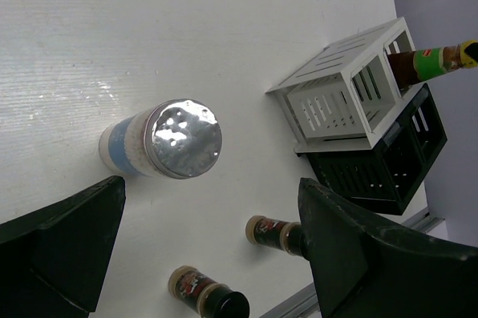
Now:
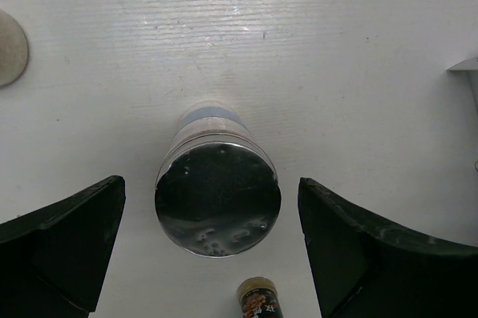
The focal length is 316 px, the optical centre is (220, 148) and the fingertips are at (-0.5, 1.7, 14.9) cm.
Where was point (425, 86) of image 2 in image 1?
[256, 103]
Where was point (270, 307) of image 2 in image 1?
[202, 276]
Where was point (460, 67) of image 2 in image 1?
[271, 90]
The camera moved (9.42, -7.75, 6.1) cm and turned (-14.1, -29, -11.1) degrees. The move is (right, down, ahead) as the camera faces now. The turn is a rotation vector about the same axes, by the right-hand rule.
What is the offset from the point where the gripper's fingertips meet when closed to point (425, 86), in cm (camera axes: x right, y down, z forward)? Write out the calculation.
In image 1: (256, 103)
Lens distortion: small
With the camera's turn undone = (256, 103) rotated by (14.1, 29, 11.1) degrees = (477, 26)
Disparity in y = 26 - 86 = -60 px
Pixels from centre = 26 - 148 = -122 px
Depth = (focal length * move down - pixels from centre * move ahead) / disparity = (316 * (-7.75) - (-122) * 6.1) / (-60) = (-2449 - (-744.2)) / (-60) = -1704.8 / (-60) = 28.4 cm
Right of the camera: about 18.6 cm
Down from the camera: about -5.7 cm
From the fingertips = (right, down, depth) - fingertips = (18.6, -5.7, 28.4) - (-0.5, 1.7, 14.9) = (19.1, -7.4, 13.5) cm
Between the fingers? no
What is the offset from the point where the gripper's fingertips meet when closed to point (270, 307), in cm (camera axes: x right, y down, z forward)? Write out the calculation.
In image 1: (202, 276)
Lens distortion: small
With the camera's turn undone = (202, 276) rotated by (14.1, 29, 11.1) degrees = (349, 208)
Disparity in y = 208 - 307 = -99 px
Pixels from centre = 208 - 148 = 60 px
Depth = (focal length * move down - pixels from centre * move ahead) / disparity = (316 * (-7.75) - 60 * 6.1) / (-99) = (-2449 - 366) / (-99) = -2815 / (-99) = 28.4 cm
Right of the camera: about 4.5 cm
Down from the camera: about 14.4 cm
From the fingertips = (right, down, depth) - fingertips = (4.5, 14.4, 28.4) - (-0.5, 1.7, 14.9) = (5.0, 12.7, 13.5) cm
Between the fingers? no
